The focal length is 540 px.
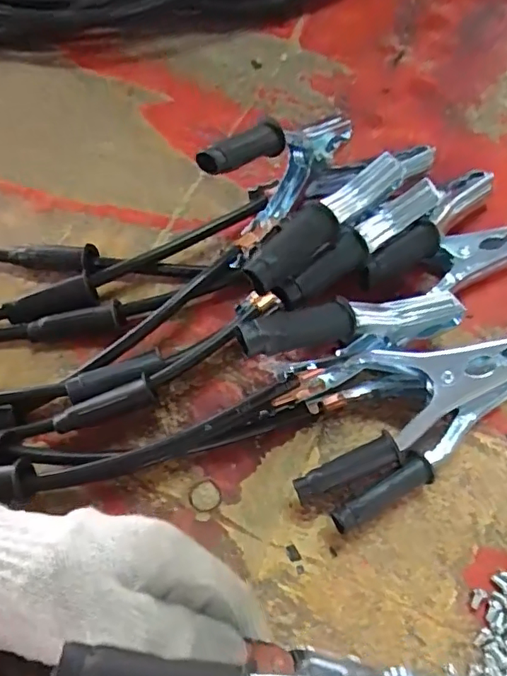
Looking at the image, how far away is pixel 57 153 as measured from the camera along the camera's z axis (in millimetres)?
486

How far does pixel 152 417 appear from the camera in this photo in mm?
342

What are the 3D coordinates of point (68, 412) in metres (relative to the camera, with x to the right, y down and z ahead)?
(-0.109, 0.045, 0.315)

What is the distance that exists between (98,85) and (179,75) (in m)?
0.073

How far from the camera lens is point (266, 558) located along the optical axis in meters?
0.295

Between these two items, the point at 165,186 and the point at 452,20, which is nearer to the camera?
the point at 165,186

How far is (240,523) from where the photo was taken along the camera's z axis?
306 mm

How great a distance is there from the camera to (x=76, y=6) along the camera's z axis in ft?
1.723

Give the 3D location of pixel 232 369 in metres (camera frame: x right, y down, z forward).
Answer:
(-0.013, 0.023, 0.355)

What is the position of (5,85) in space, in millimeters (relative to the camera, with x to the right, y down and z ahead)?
(-227, -226, 525)

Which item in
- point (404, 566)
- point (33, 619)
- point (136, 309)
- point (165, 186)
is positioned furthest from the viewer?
point (165, 186)

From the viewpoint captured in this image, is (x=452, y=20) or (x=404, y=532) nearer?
(x=404, y=532)

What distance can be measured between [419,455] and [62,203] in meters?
0.330

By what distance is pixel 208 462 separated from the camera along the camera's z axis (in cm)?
32.7

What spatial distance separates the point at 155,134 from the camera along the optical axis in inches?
18.93

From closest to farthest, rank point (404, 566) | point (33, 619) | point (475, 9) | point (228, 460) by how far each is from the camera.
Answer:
point (33, 619)
point (404, 566)
point (228, 460)
point (475, 9)

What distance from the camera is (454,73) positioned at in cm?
49.1

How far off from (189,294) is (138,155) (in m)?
0.166

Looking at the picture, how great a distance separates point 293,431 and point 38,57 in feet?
1.418

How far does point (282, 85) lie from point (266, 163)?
10.6 cm

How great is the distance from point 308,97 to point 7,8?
0.278 m

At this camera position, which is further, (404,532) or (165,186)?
(165,186)

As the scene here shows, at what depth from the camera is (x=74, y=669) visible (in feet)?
0.502
